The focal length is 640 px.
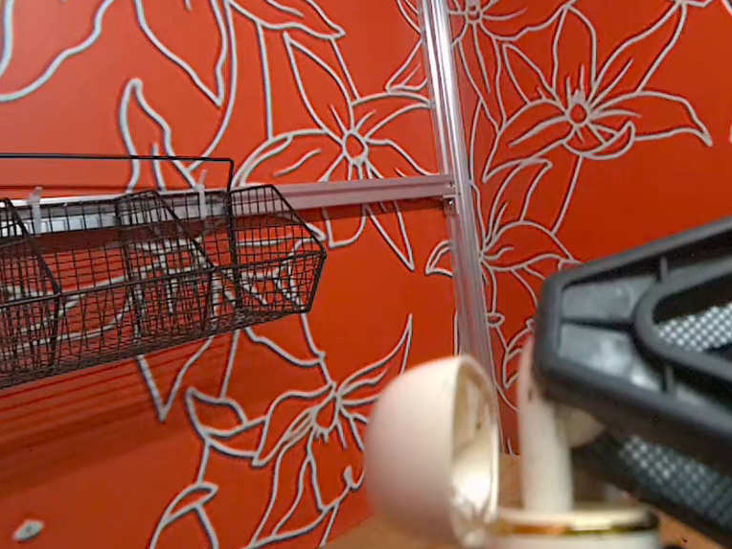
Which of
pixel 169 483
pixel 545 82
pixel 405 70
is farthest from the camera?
pixel 405 70

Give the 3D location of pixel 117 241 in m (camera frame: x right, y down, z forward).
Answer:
(-0.227, -0.035, 0.737)

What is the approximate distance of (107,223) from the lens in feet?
2.353

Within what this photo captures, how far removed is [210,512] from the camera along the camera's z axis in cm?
79.7

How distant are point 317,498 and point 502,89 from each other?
58.9 centimetres

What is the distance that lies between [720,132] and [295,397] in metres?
0.612

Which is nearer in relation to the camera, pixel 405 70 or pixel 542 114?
pixel 542 114

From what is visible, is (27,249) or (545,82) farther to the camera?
(545,82)

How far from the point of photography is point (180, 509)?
0.781 meters

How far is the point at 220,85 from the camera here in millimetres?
813

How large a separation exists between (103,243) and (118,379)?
0.126m

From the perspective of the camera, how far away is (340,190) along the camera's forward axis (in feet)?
2.933

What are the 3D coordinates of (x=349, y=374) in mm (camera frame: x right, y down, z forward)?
(-11, 121, 919)

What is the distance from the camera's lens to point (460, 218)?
1.042 m

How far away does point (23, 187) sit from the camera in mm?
695

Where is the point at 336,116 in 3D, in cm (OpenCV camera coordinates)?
(-3.1, -20.4, 91.9)

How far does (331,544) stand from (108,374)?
11.88 inches

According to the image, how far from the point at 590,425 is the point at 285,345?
0.794 metres

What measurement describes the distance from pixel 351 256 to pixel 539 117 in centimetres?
32.9

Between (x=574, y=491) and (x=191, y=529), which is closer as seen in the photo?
(x=574, y=491)

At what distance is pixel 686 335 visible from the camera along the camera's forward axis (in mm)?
86

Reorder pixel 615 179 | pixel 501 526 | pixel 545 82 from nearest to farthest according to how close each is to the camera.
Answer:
1. pixel 501 526
2. pixel 615 179
3. pixel 545 82

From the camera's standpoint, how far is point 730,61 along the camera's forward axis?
68.9 centimetres
